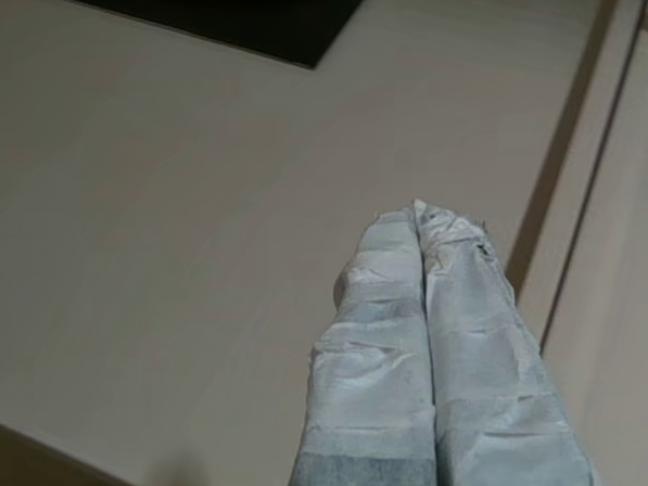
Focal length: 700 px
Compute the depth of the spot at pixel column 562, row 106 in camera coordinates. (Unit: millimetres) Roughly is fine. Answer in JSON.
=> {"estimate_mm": 407}
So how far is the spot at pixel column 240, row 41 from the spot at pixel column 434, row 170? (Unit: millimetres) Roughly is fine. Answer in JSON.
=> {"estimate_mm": 160}
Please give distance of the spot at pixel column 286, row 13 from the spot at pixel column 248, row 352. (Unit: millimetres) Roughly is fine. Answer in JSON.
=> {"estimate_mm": 253}
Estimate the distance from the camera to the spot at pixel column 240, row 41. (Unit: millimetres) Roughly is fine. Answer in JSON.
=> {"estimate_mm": 450}
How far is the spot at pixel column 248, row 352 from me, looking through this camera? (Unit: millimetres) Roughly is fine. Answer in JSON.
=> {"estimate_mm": 316}
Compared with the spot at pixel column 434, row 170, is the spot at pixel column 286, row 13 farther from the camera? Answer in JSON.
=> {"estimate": true}
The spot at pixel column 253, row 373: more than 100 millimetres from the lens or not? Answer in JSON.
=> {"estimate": true}
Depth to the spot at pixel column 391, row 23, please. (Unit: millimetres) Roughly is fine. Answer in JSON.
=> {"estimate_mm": 462}
